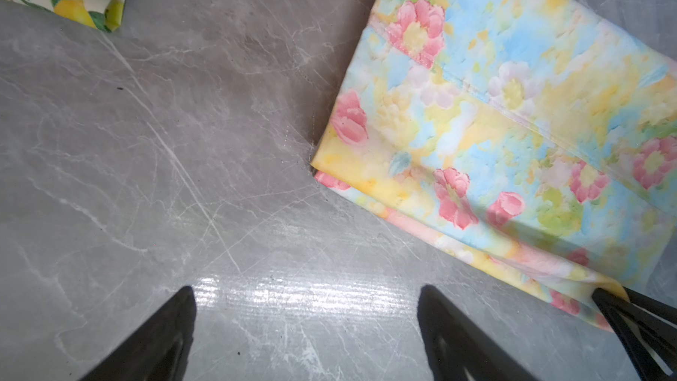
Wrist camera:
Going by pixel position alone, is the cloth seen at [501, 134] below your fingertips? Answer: no
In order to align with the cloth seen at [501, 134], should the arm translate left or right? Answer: right
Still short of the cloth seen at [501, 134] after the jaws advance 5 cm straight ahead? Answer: yes
